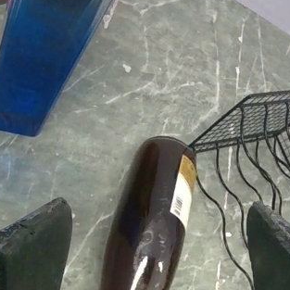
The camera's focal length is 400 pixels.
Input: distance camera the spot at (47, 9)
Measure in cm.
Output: 27.7 cm
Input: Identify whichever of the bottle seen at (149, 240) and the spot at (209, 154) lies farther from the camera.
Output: the spot at (209, 154)
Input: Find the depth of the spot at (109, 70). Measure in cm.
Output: 53.4 cm
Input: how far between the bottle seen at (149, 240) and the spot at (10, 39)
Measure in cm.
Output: 19.8 cm
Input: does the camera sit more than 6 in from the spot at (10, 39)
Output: yes
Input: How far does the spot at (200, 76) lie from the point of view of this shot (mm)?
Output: 610 mm
